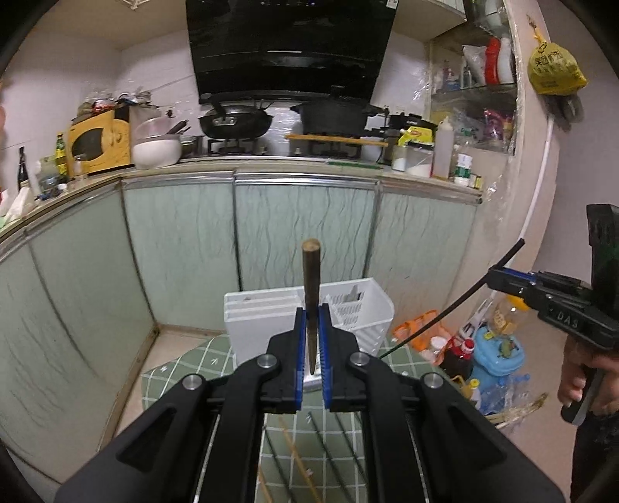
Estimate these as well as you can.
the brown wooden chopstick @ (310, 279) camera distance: 9.8 cm
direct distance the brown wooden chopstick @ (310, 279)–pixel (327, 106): 88.7 cm
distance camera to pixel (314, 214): 72.9 cm
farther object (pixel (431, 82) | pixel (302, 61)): Pixel (431, 82)
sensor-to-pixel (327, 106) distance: 76.6 cm
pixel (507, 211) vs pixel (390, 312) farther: Pixel (507, 211)
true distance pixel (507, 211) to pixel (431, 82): 90.6 cm
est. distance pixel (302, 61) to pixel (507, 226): 106.9 cm
